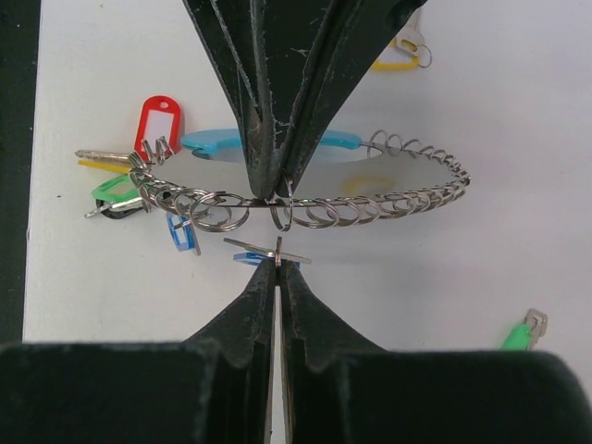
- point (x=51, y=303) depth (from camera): 8.4 in
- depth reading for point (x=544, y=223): 13.7 in
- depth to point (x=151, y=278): 9.2 in
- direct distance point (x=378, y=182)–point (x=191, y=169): 3.5 in
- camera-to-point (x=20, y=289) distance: 8.7 in
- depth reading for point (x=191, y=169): 7.1 in
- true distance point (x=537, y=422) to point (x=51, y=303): 9.5 in
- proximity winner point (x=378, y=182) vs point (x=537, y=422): point (x=537, y=422)
